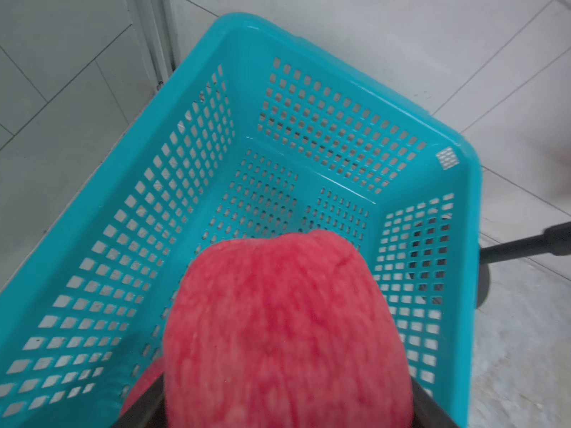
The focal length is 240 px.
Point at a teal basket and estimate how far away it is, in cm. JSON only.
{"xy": [271, 144], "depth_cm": 28.5}
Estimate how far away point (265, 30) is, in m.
0.198
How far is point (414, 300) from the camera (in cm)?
20.6
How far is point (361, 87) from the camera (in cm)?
21.0
